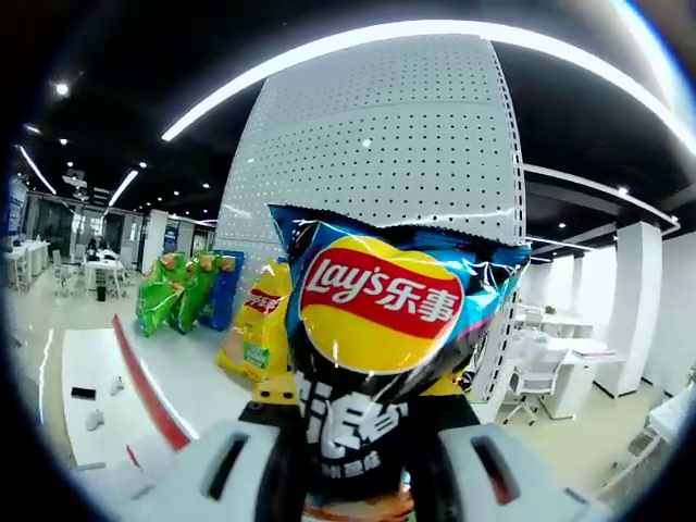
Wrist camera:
distance between the pegboard at <381, 141> and the spot at <364, 190> (inches): 4
distance from camera to the pegboard at <381, 141> (inches): 15
the spot at <383, 131> depth estimate (inches): 15
the spot at <311, 255> depth estimate (inches): 3
the spot at <364, 190> vs the spot at <390, 343> nearer: spot at <390, 343>
line length the spot at <445, 319> to the spot at <383, 131> (inches): 16
less depth (the spot at <506, 174> vs the spot at <445, 319>): spot at <445, 319>
